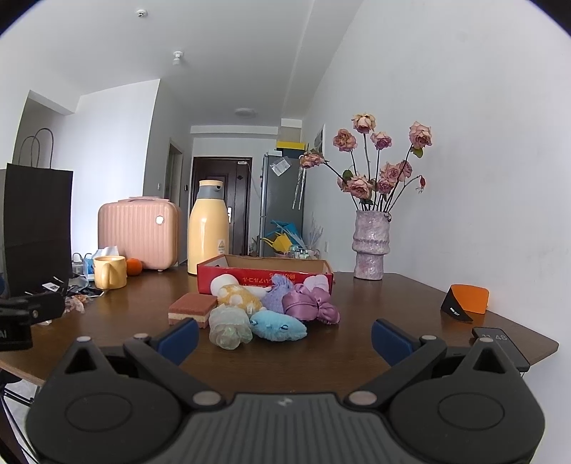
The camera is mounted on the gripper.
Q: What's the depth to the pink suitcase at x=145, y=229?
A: 0.798 m
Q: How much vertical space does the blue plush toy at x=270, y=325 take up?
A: 0.042 m
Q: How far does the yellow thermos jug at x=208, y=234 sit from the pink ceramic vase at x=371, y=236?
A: 0.540 m
